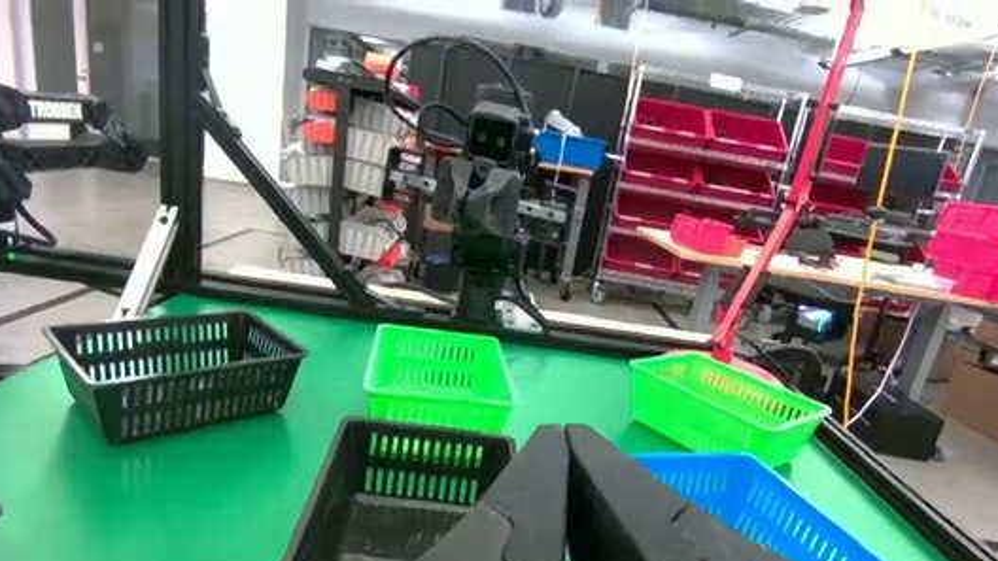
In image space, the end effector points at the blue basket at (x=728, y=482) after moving down.
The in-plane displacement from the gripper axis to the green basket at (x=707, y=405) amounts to 163 mm to the right and 173 mm down.
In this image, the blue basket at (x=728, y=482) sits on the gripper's right.
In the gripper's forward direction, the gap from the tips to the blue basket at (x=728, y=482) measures 277 mm.
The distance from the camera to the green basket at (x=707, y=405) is 514 mm.
